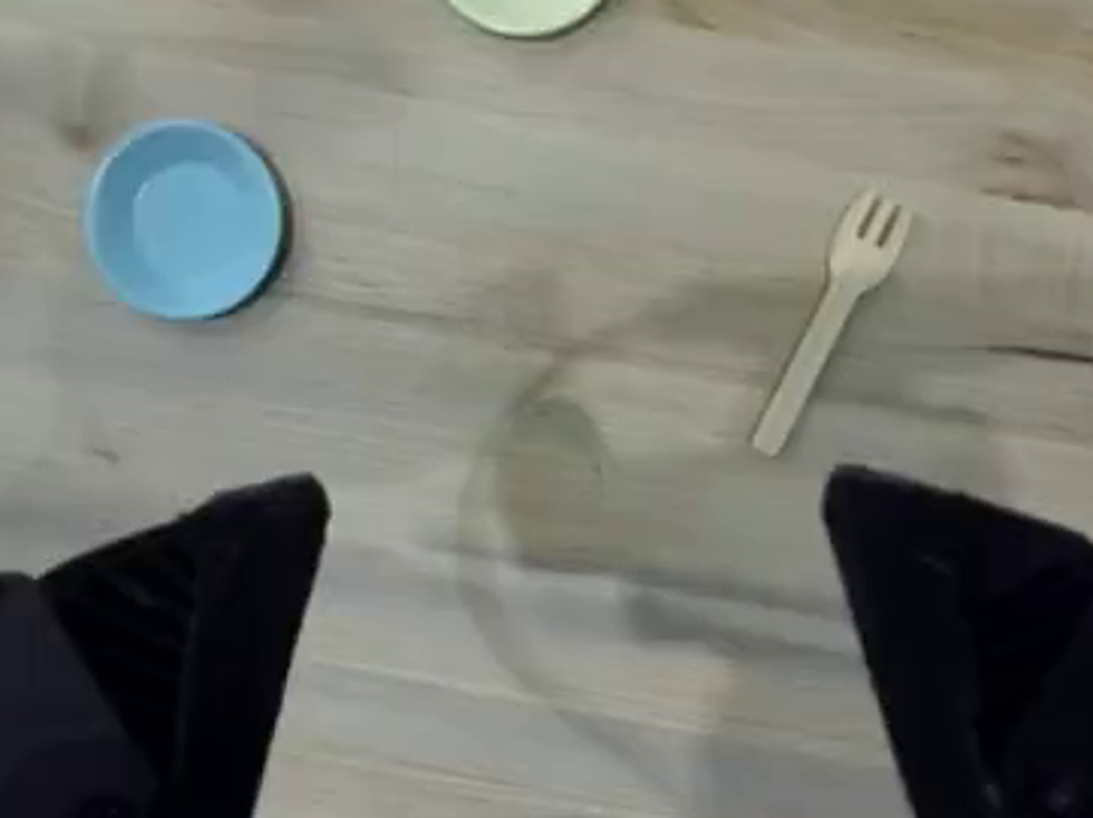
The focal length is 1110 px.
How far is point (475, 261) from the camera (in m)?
0.45
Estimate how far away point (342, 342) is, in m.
0.45
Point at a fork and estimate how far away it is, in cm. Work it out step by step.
Location: (871, 236)
Edge pixels: (764, 450), (889, 199)
Size in pixels = √((889 - 764)² + (450 - 199)²) = 280 px
Real size ≈ 11.2 cm
Depth = focal length · real size / size in pixels = 1110 · 11.2 / 280 = 44.4 cm
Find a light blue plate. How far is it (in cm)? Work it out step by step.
Location: (185, 194)
Edge pixels: (86, 220), (285, 220)
Size in pixels = 285 - 86 = 199 px
Real size ≈ 8.0 cm
Depth = focal length · real size / size in pixels = 1110 · 8.0 / 199 = 44.6 cm
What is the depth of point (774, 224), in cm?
44.2
